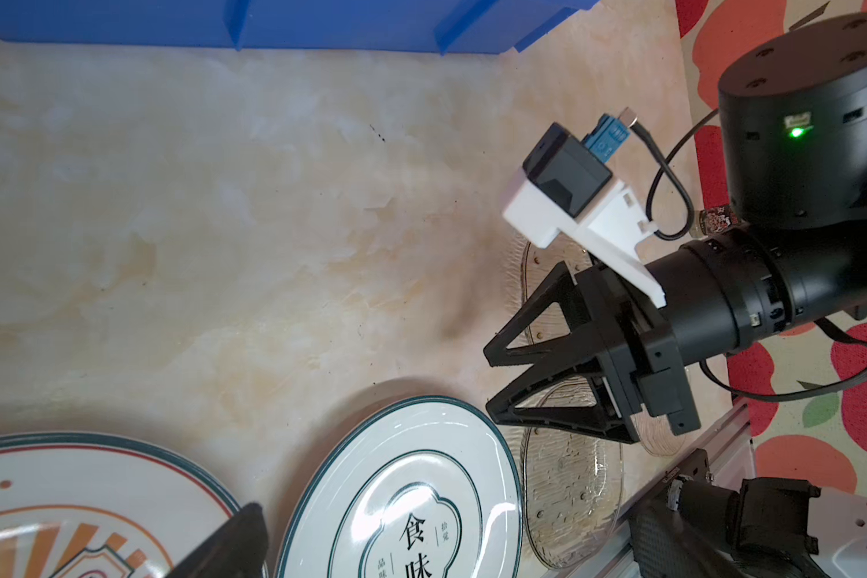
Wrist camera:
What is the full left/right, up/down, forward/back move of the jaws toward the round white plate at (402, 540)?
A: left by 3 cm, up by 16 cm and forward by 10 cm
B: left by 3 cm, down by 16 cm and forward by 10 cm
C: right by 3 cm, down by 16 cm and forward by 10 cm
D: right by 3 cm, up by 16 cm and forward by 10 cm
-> B: left by 3 cm, down by 16 cm and forward by 10 cm
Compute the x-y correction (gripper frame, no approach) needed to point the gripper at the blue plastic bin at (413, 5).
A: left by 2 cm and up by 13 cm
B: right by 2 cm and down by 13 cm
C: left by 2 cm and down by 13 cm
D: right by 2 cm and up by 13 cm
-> A: left by 2 cm and up by 13 cm
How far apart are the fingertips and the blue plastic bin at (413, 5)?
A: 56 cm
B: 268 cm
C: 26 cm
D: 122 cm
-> C: 26 cm
